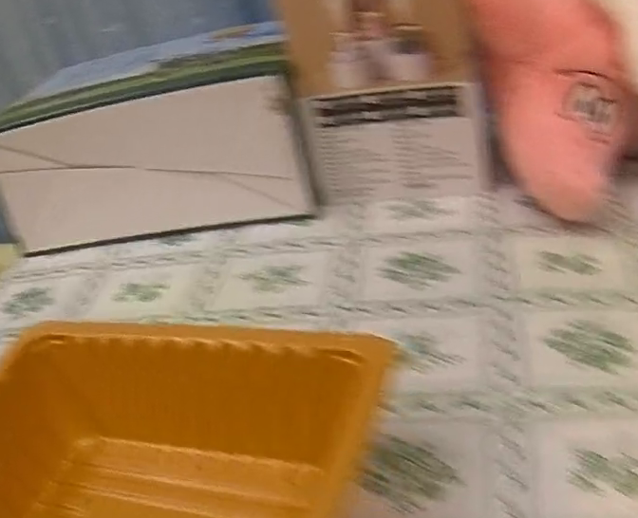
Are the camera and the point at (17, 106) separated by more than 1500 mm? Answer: no
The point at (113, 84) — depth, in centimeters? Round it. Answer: Depth: 57 cm.
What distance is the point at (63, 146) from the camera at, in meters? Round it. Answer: Somewhere near 0.55 m.
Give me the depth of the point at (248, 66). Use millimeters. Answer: 518 mm from the camera.
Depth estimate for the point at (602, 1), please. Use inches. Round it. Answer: Close to 19 in.
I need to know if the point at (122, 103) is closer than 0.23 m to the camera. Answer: no
